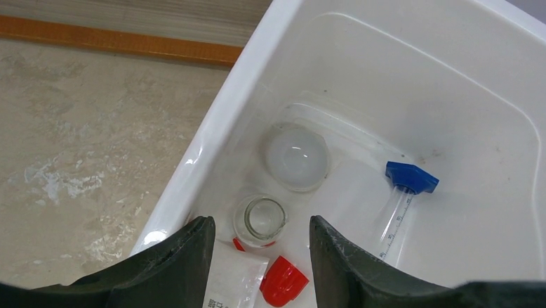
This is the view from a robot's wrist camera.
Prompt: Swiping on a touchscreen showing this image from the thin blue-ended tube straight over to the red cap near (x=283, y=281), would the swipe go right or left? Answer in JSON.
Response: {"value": "left"}

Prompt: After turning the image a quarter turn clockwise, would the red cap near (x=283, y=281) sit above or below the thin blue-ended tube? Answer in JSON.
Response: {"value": "above"}

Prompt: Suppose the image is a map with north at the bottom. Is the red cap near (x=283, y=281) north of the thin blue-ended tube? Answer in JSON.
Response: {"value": "yes"}

